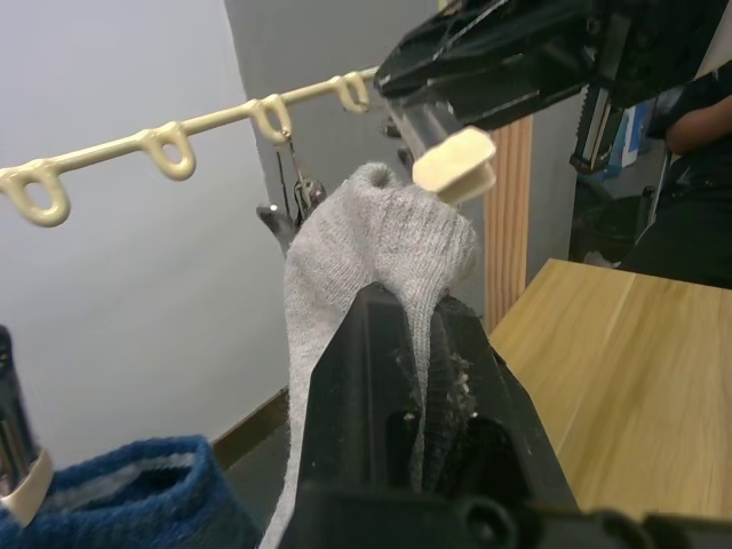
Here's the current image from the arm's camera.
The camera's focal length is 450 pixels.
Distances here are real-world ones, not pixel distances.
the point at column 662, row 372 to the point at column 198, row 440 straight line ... 36.1 cm
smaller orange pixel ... not in this picture
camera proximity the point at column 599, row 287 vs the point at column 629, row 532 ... the point at column 629, row 532
